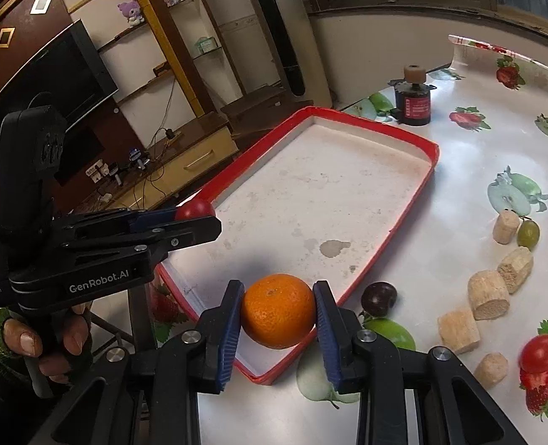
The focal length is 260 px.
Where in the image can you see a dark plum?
(378,297)

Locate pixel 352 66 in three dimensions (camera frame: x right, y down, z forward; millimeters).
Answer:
(602, -1199, 1664)

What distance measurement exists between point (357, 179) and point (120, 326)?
1455 millimetres

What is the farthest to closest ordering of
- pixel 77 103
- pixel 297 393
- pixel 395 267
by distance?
pixel 77 103, pixel 395 267, pixel 297 393

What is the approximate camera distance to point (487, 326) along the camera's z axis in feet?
0.455

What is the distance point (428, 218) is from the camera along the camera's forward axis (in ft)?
0.741

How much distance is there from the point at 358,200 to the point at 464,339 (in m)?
0.176

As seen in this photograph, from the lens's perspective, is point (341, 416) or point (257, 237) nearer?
point (341, 416)

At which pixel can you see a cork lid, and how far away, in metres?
(414, 75), 0.278 metres

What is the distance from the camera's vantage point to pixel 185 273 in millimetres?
270

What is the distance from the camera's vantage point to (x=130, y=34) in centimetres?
130.4

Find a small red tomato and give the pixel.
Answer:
[538, 354]

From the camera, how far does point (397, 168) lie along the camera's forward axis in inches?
10.81

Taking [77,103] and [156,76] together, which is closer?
[77,103]

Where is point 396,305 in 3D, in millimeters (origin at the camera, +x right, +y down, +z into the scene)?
(99, 67, 184)

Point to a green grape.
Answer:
[528, 232]

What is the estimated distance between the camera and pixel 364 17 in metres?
1.219

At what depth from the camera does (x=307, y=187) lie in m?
0.296

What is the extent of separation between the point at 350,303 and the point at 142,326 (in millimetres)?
191

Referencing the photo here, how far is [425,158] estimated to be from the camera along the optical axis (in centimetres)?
26.5

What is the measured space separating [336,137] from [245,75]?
1936 mm
